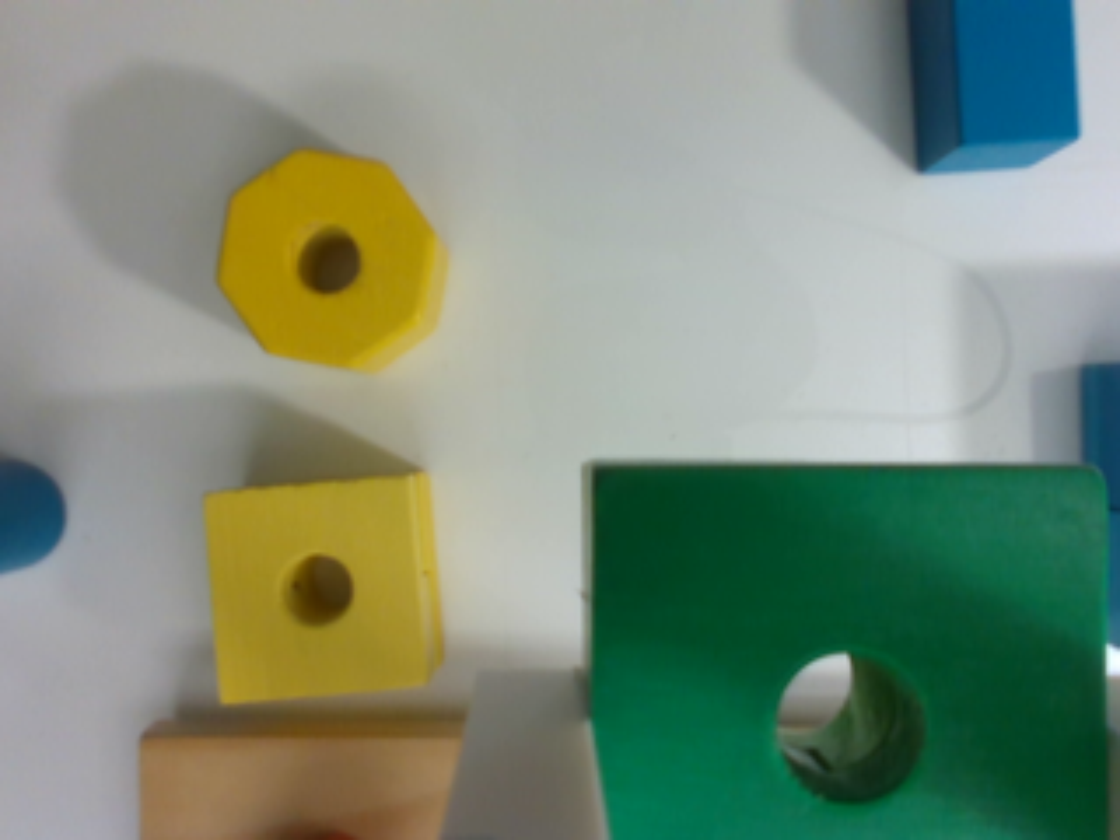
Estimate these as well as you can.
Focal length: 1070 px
Can you estimate how wide the yellow square block at column 323, row 586 actually is, in inches? Just the number. Answer: 2.0
Can you estimate how wide the yellow octagon at column 334, row 267 actually is, in inches? Just the number. Answer: 2.0
Estimate depth: the yellow octagon at column 334, row 267. (in inches) Just the number. Answer: 11.0
How far is the green block at column 719, row 614 from me, looking through this camera, in inches? Just the number. Answer: 2.2
